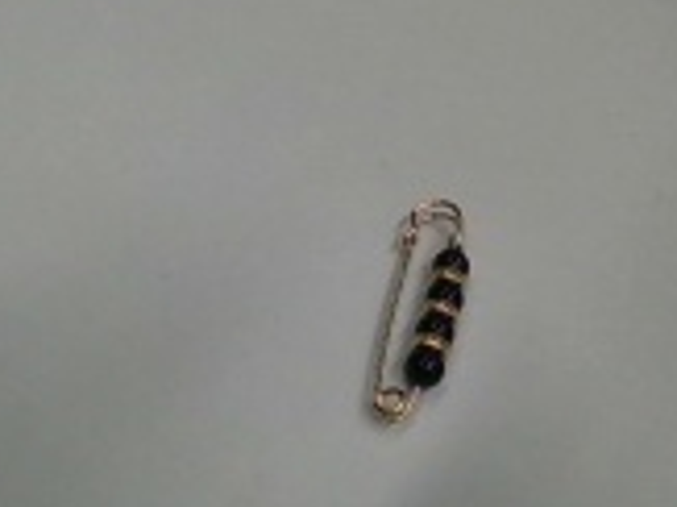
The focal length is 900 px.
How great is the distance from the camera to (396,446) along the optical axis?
0.533 ft

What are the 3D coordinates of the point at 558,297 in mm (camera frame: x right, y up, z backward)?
(47, -9, -194)

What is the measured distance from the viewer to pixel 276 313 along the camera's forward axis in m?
0.175

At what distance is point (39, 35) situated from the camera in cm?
21.0

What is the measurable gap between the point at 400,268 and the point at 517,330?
2.7 cm

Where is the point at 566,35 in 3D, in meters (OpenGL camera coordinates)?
(0.065, 0.063, -0.259)

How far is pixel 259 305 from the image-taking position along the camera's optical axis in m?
0.175

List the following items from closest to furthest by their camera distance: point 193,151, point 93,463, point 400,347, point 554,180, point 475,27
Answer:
point 93,463, point 400,347, point 193,151, point 554,180, point 475,27

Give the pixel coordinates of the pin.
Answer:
[421,309]

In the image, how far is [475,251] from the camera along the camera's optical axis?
0.646 ft

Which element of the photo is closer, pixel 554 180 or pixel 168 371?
pixel 168 371

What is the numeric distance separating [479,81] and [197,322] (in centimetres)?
10.8

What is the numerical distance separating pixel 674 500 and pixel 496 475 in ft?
0.114

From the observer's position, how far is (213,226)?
0.608 ft

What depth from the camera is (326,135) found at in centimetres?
21.0

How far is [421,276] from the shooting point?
0.619 feet

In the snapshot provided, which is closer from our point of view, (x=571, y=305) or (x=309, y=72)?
(x=571, y=305)

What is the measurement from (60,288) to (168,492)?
0.045 meters
